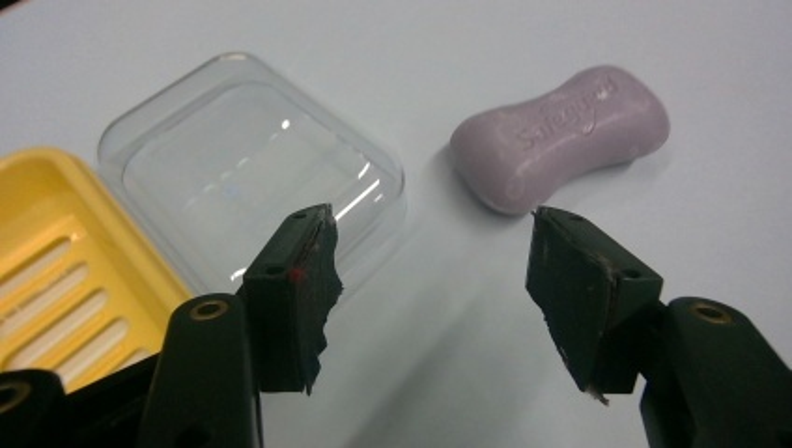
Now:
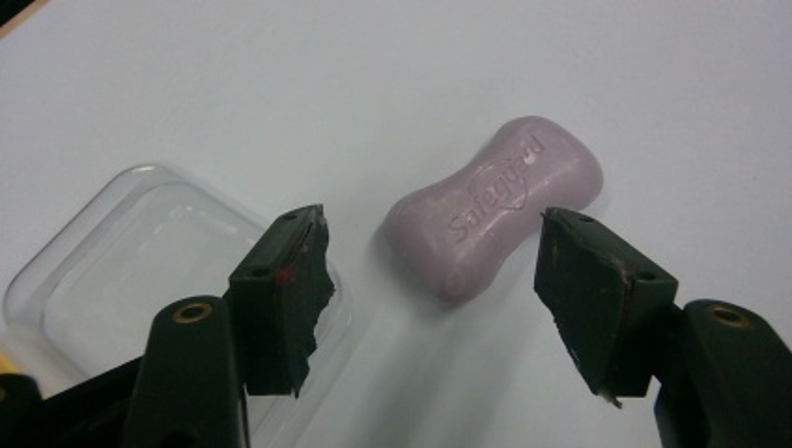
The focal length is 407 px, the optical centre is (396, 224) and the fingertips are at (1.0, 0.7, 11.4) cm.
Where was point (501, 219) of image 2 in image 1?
[568, 141]
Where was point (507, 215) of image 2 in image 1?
[574, 138]
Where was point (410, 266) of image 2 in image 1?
[472, 168]
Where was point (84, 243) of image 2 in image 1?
[171, 116]
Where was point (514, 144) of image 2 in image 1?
[589, 81]
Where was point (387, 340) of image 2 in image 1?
[437, 240]
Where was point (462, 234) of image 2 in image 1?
[529, 144]
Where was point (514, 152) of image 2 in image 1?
[588, 87]
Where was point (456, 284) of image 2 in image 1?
[516, 188]
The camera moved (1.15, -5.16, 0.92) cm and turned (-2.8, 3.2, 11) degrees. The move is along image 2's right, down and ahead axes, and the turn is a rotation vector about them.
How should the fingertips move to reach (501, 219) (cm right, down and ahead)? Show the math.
Match in image 1: (568, 141)
Lens distortion: small
Without the rotation = (568, 141) rotated by (2.8, -3.2, -11) degrees = (523, 93)
Parallax in y = 93 − 219 = -126 px
Pixels from centre = 93 − 224 = -131 px
Depth = (focal length × move down − pixels from centre × move ahead) ÷ parallax = (407 × (-5.16) − (-131) × 0.92) ÷ (-126) = (-2100.12 − (-120.52)) ÷ (-126) = -1979.6 ÷ (-126) = 15.7 cm
Right of the camera = (x − centre x) × depth ÷ focal length = (501 − 396) × 15.7 ÷ 407 = 4.1 cm
Down from the camera = (y − centre y) × depth ÷ focal length = (219 − 224) × 15.7 ÷ 407 = -0.2 cm
From the fingertips = (right, down, depth) − fingertips = (4.1, -0.2, 15.7) − (1.0, 0.7, 11.4) = (3.1, -0.9, 4.3) cm
Between the fingers? no
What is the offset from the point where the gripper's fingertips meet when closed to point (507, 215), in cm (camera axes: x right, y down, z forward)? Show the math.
Match in image 1: (574, 138)
Lens distortion: small
Without the rotation = (574, 138) rotated by (2.8, -3.2, -11) degrees = (529, 89)
Parallax in y = 89 − 215 = -126 px
Pixels from centre = 89 − 224 = -135 px
Depth = (focal length × move down − pixels from centre × move ahead) ÷ parallax = (407 × (-5.16) − (-135) × 0.92) ÷ (-126) = (-2100.12 − (-124.2)) ÷ (-126) = -1975.92 ÷ (-126) = 15.7 cm
Right of the camera = (x − centre x) × depth ÷ focal length = (507 − 396) × 15.7 ÷ 407 = 4.3 cm
Down from the camera = (y − centre y) × depth ÷ focal length = (215 − 224) × 15.7 ÷ 407 = -0.3 cm
From the fingertips = (right, down, depth) − fingertips = (4.3, -0.3, 15.7) − (1.0, 0.7, 11.4) = (3.3, -1.0, 4.3) cm
Between the fingers? no
